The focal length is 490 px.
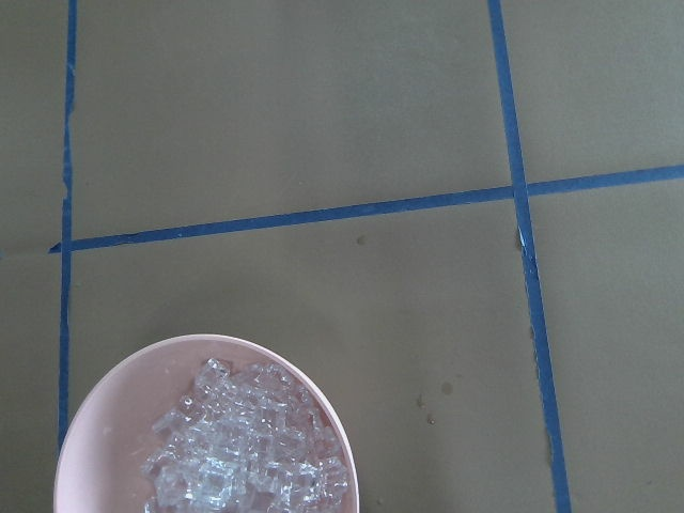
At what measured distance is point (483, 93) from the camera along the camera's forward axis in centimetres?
41.1

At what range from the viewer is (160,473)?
0.362 meters

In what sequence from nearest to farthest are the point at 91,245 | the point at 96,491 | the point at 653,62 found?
the point at 96,491 → the point at 653,62 → the point at 91,245

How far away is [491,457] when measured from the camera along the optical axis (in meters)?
0.369

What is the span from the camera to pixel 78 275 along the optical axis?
0.453 metres

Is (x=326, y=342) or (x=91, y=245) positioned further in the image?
(x=91, y=245)

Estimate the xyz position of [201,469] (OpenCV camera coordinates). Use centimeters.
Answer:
(-9.4, 14.2, 32.6)

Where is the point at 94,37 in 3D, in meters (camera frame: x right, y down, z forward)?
(-0.247, -0.215, 0.489)

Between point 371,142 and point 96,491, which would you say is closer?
point 96,491

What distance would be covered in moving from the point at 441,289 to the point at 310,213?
0.417 ft

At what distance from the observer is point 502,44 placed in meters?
0.414

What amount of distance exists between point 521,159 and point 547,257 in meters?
0.081

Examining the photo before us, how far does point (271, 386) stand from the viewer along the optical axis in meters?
0.362

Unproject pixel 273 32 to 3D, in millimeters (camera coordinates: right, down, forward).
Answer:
(-65, -204, 454)

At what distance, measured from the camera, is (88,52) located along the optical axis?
0.488 metres

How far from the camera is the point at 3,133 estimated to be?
49.1cm

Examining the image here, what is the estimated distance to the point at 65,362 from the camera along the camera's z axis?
1.450 feet

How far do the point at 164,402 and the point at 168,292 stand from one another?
3.84 inches

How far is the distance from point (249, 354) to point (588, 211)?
0.277 metres

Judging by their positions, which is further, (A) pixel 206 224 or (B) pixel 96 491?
(A) pixel 206 224

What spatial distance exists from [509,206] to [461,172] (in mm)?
47

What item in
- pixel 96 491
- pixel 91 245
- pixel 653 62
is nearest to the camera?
pixel 96 491

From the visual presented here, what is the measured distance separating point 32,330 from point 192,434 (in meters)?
0.208
